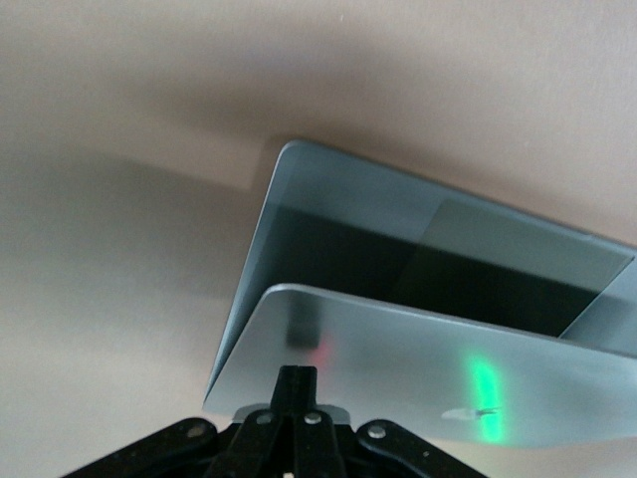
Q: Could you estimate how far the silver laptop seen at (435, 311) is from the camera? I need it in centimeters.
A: 24.1
